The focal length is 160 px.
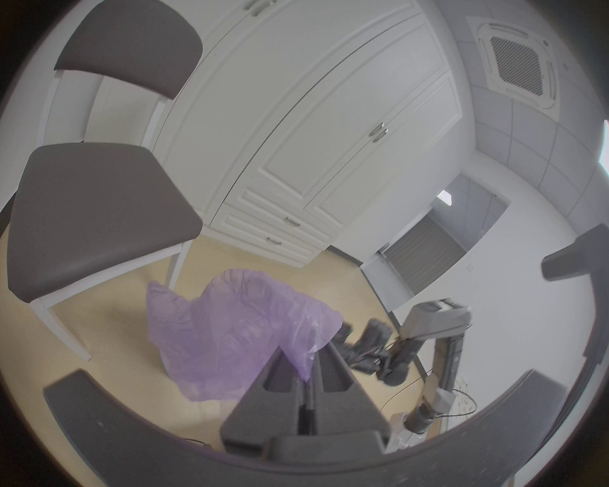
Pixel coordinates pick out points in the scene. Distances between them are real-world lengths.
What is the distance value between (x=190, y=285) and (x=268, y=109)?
2.633 ft

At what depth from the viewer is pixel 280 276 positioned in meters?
1.118

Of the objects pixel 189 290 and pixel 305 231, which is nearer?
pixel 189 290

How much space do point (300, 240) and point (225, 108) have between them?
84.9 cm

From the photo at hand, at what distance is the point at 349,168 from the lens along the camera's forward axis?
0.840 metres

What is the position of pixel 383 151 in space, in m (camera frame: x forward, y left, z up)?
(0.811, -0.455, 0.531)

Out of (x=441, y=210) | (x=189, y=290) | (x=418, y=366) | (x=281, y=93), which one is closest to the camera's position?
(x=281, y=93)

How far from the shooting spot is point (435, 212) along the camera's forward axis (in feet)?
16.736

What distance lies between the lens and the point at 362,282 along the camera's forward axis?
2309 mm

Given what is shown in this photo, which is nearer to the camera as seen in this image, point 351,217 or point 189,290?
point 189,290

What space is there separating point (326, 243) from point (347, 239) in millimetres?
1052

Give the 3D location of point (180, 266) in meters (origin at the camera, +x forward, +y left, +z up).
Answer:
(0.373, 0.329, -0.058)

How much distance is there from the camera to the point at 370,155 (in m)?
0.812

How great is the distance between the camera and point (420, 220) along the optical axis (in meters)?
5.516

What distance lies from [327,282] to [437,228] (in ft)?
19.587

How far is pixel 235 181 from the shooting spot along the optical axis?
0.710 m

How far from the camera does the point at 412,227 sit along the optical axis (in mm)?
5603

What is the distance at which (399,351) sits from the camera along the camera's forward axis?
0.909 feet

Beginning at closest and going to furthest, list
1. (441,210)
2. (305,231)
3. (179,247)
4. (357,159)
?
(179,247) < (357,159) < (305,231) < (441,210)

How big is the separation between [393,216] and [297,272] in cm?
166.7

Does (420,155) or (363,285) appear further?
(363,285)

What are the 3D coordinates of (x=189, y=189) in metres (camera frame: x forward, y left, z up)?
(0.656, 0.536, 0.259)

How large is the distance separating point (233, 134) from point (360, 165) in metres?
0.664
